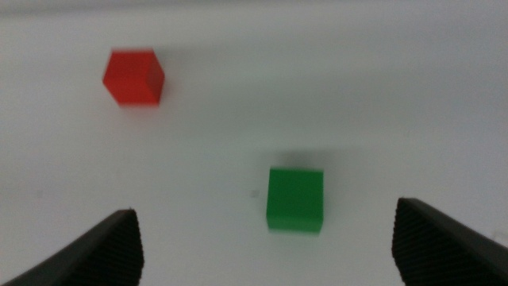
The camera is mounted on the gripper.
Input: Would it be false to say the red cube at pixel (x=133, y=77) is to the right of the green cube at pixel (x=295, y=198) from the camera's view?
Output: yes
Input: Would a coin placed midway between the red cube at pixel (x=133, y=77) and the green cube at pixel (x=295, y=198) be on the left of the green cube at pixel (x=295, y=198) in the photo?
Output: yes
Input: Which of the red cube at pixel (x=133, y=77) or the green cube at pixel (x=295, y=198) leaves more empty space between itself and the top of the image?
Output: the green cube
